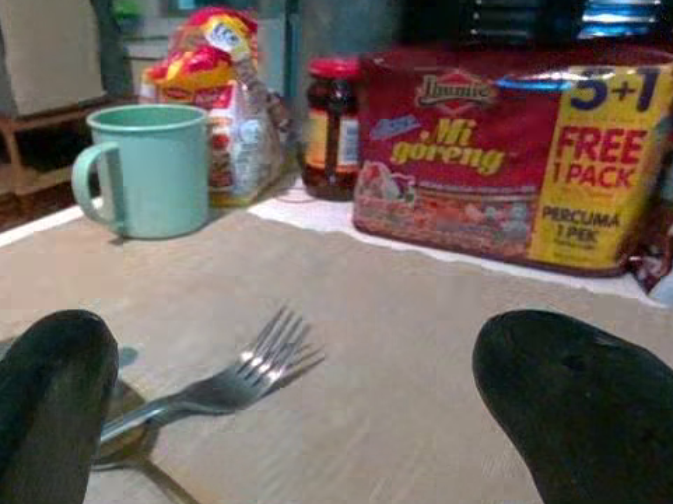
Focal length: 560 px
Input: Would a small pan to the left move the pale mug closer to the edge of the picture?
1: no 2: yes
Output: 1
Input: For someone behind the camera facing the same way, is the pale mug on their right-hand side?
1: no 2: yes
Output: 1
